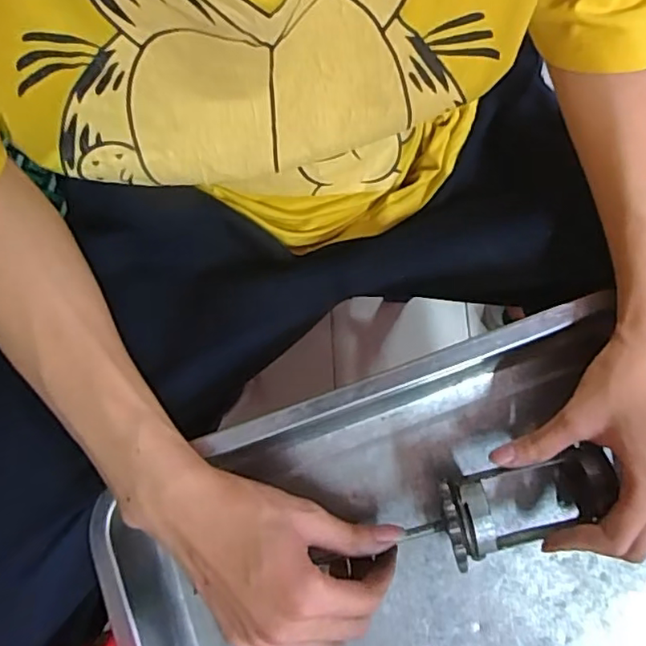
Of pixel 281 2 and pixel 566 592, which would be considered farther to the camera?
pixel 566 592

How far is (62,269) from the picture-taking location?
1.161 ft

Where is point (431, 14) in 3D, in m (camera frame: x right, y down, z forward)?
(0.059, -0.168, 0.294)

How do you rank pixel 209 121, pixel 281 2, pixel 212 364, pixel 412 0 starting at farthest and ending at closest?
1. pixel 212 364
2. pixel 209 121
3. pixel 412 0
4. pixel 281 2

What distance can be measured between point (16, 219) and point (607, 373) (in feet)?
1.172

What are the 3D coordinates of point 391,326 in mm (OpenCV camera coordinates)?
(104, 2, 837)

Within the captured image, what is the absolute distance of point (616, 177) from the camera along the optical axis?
323 mm

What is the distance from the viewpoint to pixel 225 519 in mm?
334

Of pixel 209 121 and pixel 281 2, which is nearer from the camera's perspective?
pixel 281 2

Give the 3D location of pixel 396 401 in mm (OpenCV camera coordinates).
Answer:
(54, 54, 406)

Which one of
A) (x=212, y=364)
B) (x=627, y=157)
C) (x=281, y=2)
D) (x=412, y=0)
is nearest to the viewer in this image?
(x=281, y=2)

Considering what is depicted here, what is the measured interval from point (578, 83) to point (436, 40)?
100 millimetres

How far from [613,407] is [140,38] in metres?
0.333

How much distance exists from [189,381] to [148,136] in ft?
0.543

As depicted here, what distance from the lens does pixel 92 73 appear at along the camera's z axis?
322mm

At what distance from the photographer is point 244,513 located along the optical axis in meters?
0.335

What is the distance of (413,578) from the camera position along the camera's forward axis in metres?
0.398

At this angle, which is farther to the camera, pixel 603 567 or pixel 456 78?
pixel 603 567

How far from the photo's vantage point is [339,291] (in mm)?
446

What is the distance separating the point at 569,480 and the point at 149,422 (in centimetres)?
27.8

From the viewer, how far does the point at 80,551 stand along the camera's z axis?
367 millimetres

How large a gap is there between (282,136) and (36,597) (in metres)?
0.302

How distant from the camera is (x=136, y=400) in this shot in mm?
345
